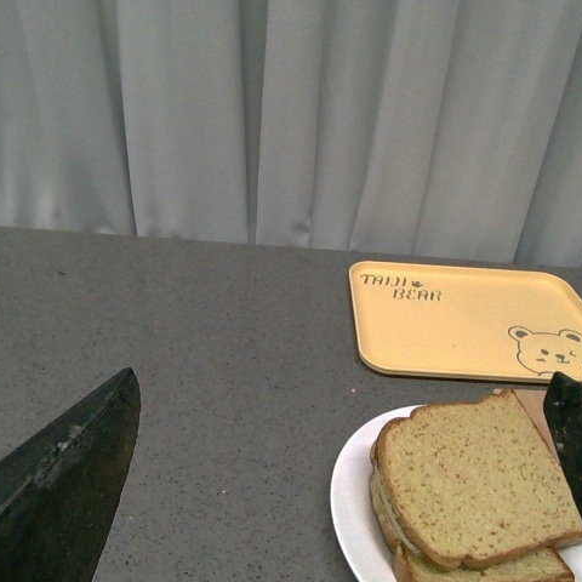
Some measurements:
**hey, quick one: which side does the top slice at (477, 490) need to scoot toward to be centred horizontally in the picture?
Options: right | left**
left

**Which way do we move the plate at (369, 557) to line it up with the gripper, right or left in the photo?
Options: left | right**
left

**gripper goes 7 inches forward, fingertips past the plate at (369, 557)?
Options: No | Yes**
Yes

